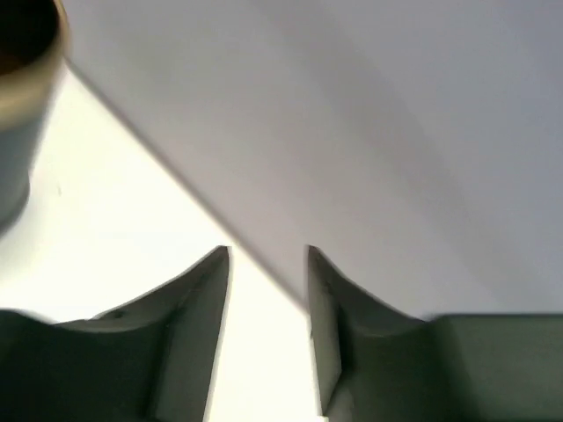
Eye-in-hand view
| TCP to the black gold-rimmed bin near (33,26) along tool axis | 24.7 centimeters |
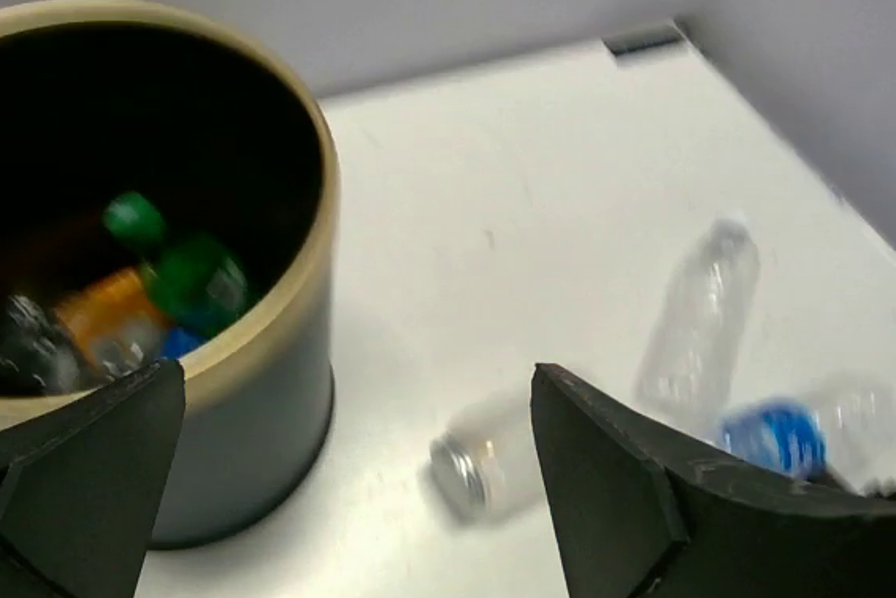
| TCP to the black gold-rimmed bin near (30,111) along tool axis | 20.7 centimeters |
